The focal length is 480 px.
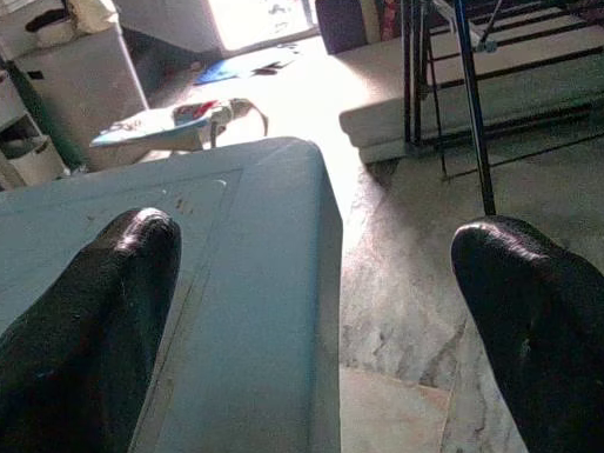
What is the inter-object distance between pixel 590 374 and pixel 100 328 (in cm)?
6.5

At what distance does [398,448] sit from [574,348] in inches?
32.19

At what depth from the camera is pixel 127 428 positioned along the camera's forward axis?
0.241 feet

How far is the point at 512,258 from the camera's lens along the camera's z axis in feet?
0.267

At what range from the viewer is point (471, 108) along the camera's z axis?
0.738m

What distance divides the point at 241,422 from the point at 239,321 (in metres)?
0.038

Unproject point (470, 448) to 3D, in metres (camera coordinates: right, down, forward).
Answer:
(0.268, 0.353, 0.773)

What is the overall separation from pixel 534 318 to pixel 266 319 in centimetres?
8.9

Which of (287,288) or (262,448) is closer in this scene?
(262,448)

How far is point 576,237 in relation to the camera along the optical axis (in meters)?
1.081

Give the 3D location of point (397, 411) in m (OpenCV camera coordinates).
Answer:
(0.167, 0.323, 0.847)

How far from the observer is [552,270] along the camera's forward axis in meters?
0.074

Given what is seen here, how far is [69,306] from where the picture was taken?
0.064m

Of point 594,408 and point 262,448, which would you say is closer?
point 594,408

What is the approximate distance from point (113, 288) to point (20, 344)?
1.3 cm

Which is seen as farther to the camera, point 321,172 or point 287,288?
point 321,172

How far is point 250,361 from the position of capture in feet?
0.442

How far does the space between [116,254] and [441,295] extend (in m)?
1.021

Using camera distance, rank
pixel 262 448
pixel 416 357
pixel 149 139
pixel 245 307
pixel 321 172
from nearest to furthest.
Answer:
pixel 262 448, pixel 245 307, pixel 321 172, pixel 416 357, pixel 149 139

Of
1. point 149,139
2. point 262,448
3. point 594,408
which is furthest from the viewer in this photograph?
point 149,139

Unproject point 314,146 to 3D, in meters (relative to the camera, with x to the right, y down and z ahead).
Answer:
(0.006, -0.040, 0.239)

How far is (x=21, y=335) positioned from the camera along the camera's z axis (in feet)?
0.201

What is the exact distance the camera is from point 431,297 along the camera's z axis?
3.394ft
